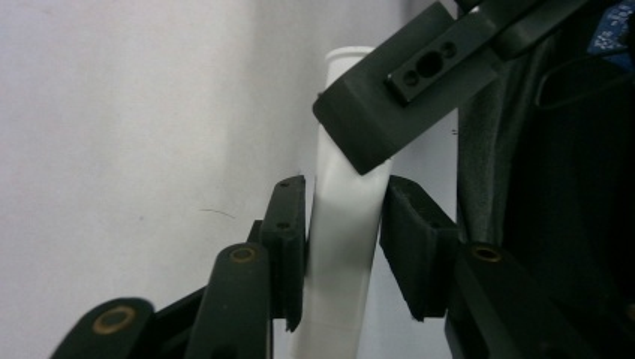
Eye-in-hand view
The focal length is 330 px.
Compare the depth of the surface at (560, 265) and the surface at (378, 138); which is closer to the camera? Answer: The surface at (378, 138).
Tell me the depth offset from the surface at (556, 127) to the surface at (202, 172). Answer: -11.0 cm.
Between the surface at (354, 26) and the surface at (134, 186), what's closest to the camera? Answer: The surface at (134, 186).
